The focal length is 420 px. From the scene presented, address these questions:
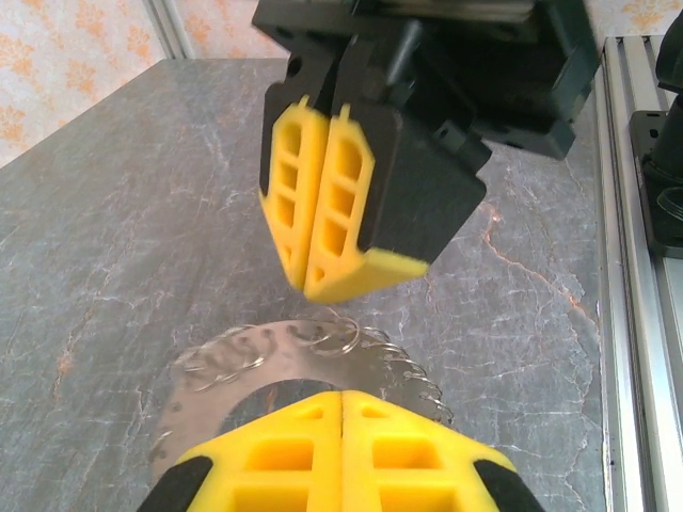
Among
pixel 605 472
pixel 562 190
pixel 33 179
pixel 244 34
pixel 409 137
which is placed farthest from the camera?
pixel 244 34

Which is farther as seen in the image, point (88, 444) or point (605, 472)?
point (88, 444)

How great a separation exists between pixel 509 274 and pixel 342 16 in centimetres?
24.7

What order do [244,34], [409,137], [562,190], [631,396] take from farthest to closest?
[244,34] → [562,190] → [631,396] → [409,137]

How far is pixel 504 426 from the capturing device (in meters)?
0.237

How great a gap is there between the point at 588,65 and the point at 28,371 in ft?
1.270

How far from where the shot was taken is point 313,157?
0.128m

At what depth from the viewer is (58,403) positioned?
29.0 centimetres

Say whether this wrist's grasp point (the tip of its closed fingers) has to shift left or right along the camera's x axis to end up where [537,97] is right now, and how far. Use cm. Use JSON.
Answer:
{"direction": "right", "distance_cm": 5.0}

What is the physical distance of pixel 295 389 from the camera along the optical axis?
0.894 feet

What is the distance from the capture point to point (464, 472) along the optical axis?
0.060 metres

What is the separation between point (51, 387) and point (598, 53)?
36.6 cm

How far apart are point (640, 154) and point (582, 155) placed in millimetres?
46

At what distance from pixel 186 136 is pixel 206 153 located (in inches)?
2.53

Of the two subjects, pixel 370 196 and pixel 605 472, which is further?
pixel 605 472

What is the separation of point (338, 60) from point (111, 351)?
0.288 meters

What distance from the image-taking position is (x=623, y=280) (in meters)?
0.297

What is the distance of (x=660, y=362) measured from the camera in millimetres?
249

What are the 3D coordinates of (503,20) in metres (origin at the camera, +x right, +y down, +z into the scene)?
(0.037, -0.052, 0.092)

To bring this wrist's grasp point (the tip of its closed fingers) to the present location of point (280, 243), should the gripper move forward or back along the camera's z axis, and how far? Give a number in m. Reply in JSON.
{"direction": "forward", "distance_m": 0.053}

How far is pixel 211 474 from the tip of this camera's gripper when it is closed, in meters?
0.039

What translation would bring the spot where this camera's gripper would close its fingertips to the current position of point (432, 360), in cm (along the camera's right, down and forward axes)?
(6.2, 3.2, 17.9)

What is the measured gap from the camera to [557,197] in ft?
1.185

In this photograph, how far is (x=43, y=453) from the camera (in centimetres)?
26.6

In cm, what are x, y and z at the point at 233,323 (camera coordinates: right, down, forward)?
(-7.8, 5.0, 31.7)

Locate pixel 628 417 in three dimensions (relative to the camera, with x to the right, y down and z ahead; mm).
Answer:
(161, 89, 230)
